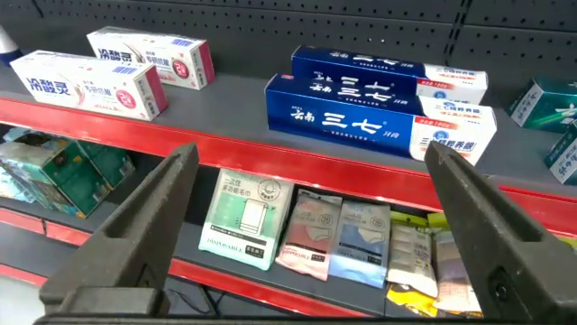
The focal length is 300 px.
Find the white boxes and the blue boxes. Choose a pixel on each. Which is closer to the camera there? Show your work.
White boxes: at (90, 83), depth: about 36.6 cm
Blue boxes: at (379, 117), depth: about 30.2 cm
Depths: 30.2 < 36.6
Answer: blue boxes
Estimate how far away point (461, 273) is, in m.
0.63
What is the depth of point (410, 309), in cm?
63.5
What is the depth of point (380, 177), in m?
0.32
